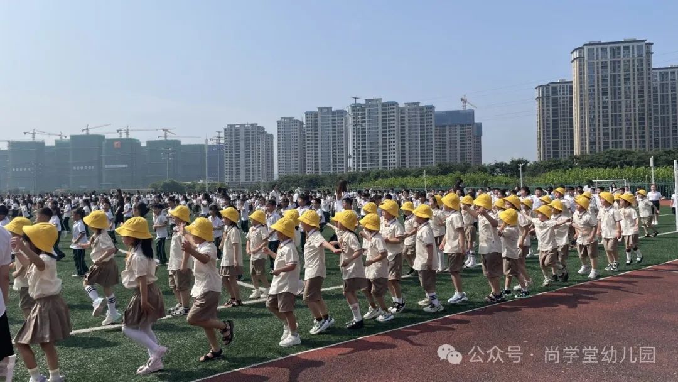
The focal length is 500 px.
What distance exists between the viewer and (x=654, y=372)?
5.41 meters

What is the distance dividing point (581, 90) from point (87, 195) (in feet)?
240

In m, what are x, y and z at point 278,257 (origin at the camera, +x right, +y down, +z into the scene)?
(-0.82, 0.89, 6.72)

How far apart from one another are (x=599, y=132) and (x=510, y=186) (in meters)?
40.5

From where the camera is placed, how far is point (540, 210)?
32.5 ft

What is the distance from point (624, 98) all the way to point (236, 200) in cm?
7118

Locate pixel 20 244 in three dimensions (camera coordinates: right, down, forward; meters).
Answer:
(-3.31, 0.56, 5.17)

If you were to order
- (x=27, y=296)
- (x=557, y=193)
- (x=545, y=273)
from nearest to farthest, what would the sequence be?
(x=27, y=296) → (x=545, y=273) → (x=557, y=193)

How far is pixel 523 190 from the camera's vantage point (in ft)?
50.6

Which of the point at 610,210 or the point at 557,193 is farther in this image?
the point at 557,193

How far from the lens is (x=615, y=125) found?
7775 centimetres

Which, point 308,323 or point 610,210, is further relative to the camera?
point 610,210

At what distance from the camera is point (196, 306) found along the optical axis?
19.1 ft

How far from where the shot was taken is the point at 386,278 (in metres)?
7.62

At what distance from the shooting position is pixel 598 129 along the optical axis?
256 ft

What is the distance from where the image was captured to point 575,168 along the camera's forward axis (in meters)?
48.8

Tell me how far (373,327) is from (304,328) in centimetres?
102

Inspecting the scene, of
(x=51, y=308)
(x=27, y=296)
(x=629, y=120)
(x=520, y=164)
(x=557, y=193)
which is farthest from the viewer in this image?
(x=629, y=120)

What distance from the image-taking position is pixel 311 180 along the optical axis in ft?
211

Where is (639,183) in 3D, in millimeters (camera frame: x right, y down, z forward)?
(21631, -565, 35844)

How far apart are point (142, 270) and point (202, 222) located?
943 mm

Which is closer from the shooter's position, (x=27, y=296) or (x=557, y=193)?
(x=27, y=296)

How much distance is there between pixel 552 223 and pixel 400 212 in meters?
20.2
